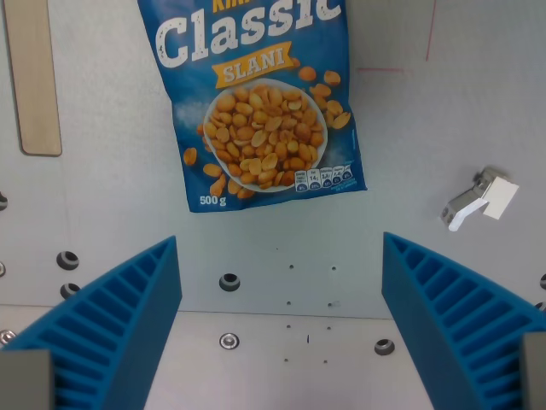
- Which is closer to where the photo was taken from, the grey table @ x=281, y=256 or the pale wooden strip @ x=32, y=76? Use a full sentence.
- Between the grey table @ x=281, y=256 and the pale wooden strip @ x=32, y=76, the one closer to the camera is the pale wooden strip.
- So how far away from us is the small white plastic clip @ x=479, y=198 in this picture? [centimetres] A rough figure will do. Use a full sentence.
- The range from the camera to the small white plastic clip @ x=479, y=198 is 51 cm.
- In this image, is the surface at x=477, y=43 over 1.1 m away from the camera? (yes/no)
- No.
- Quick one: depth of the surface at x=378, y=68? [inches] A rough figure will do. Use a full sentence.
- The camera sees the surface at x=378, y=68 at a depth of 18 in.
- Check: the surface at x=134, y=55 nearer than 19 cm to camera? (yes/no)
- No.
